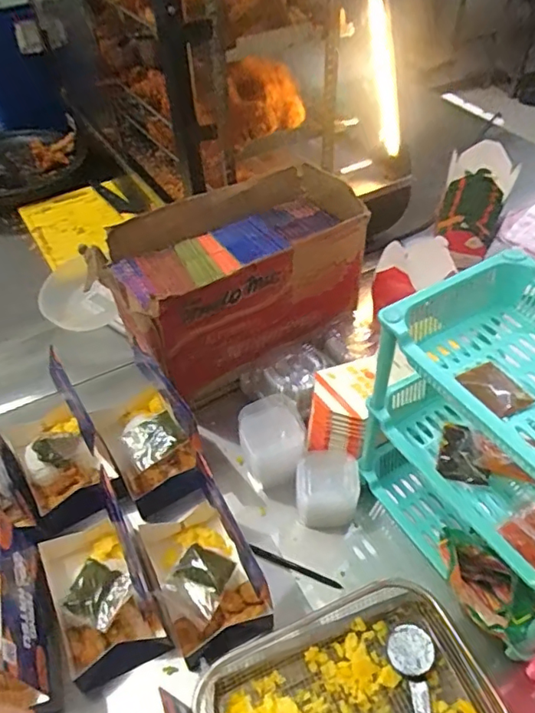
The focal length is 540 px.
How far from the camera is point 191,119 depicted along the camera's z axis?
3.142 ft

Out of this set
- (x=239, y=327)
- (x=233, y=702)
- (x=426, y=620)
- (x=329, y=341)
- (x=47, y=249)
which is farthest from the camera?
(x=47, y=249)

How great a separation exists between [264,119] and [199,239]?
25.1 centimetres

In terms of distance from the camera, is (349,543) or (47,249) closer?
(349,543)

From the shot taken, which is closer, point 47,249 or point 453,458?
point 453,458

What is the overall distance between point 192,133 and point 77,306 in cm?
37.9

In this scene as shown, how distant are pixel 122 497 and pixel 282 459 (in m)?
0.237

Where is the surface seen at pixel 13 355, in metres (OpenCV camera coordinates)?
(-0.531, 0.000, 1.149)

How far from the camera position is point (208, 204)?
91.1cm

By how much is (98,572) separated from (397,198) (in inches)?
36.43

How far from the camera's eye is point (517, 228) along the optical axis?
1.214 m

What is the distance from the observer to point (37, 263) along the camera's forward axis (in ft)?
4.022

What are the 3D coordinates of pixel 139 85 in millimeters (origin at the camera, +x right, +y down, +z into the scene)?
(-268, -563, 1185)

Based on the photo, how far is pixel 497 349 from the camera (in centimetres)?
57.9

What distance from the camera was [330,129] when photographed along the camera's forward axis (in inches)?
40.39

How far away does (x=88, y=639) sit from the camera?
60.2 centimetres

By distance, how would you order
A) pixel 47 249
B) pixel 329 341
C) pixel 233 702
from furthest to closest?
pixel 47 249
pixel 329 341
pixel 233 702

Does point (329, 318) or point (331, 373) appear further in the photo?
point (329, 318)

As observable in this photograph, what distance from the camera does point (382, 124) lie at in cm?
103.3

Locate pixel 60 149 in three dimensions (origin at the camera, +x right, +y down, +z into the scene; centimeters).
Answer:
(-52.0, -51.5, 141.6)

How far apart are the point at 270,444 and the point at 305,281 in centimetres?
26.0

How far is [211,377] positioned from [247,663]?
41.7 centimetres

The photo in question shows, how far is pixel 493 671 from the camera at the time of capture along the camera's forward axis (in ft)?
2.151
